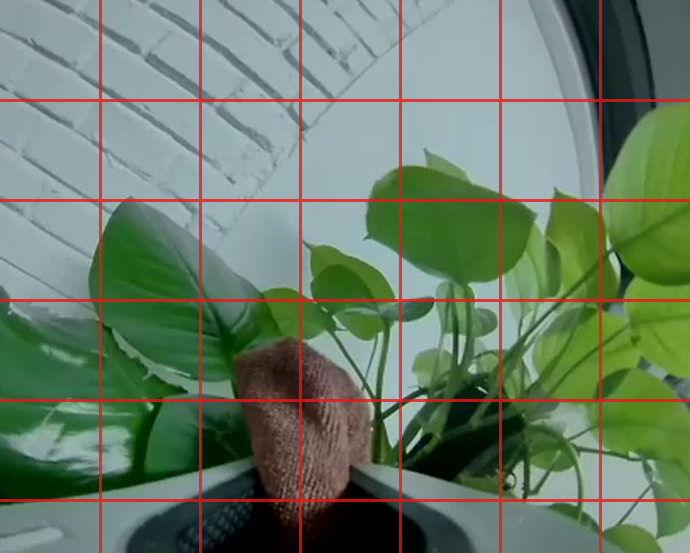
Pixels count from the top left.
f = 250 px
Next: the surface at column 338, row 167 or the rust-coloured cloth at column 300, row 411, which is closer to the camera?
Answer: rust-coloured cloth at column 300, row 411
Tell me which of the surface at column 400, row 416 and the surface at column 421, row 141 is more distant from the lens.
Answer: surface at column 400, row 416
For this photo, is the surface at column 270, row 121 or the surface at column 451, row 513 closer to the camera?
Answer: surface at column 451, row 513
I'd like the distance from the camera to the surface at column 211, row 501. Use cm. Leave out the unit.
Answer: 4.8
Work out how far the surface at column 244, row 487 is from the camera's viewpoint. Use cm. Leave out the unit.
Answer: 5.8
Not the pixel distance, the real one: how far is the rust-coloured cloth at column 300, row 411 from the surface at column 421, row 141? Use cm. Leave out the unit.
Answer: 53.0
